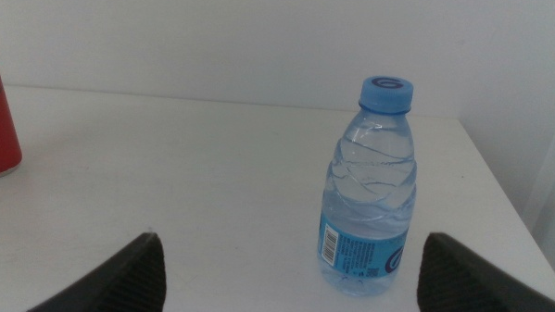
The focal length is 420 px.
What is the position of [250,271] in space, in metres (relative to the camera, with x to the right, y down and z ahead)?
(-0.021, 0.092, 0.334)

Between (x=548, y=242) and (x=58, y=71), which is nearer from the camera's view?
(x=548, y=242)

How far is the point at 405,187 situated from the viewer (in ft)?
0.889

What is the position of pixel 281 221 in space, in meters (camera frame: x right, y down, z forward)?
(0.003, 0.061, 0.391)

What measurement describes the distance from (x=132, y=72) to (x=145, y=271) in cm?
58.5

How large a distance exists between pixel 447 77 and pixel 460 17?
0.082 meters

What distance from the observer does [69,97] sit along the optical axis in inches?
23.47

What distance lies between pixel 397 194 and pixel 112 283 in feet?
0.701

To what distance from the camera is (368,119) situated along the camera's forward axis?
26.2cm

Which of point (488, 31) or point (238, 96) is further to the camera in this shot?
point (238, 96)

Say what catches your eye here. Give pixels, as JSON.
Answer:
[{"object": "water bottle", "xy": [371, 194]}]

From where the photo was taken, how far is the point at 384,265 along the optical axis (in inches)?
11.54

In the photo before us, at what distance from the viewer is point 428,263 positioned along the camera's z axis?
0.374 feet

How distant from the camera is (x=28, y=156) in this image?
1.514ft

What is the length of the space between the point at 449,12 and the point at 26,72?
2.052ft

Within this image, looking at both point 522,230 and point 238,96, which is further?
point 238,96

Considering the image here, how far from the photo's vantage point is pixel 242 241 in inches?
14.32

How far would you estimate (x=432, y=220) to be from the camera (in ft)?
1.321
